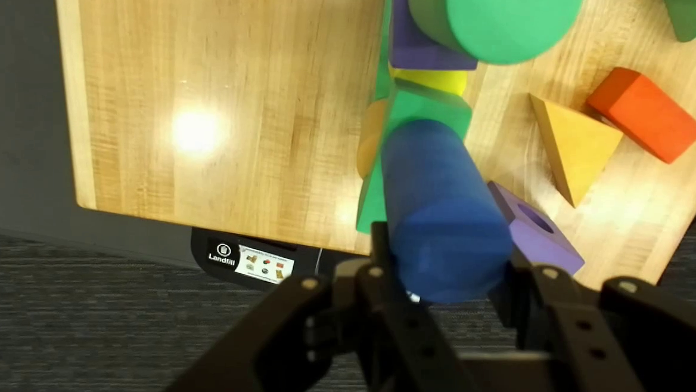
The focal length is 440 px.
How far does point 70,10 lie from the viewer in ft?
1.240

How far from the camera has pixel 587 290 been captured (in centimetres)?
12.4

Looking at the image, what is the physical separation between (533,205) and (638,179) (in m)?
0.096

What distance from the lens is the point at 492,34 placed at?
11.4 cm

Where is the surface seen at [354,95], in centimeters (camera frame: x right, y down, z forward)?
(0.6, -8.9, 38.8)

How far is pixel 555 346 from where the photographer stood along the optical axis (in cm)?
9.4

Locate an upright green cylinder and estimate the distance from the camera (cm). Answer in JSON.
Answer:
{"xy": [512, 24], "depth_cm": 11.3}

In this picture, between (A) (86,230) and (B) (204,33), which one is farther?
(A) (86,230)

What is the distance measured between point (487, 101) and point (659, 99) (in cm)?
12.8

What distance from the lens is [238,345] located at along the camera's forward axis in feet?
0.307

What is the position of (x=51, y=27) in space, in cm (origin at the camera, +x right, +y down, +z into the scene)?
(-90.5, -51.6, 136.8)

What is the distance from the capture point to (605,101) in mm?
348

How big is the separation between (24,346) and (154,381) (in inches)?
22.21

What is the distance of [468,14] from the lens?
0.370 ft

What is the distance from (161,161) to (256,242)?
58.6cm

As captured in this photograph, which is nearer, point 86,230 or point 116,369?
point 86,230

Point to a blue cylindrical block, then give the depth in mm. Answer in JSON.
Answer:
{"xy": [438, 196], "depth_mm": 139}

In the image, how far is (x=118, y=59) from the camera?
0.391m

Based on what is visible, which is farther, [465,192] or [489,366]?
[465,192]
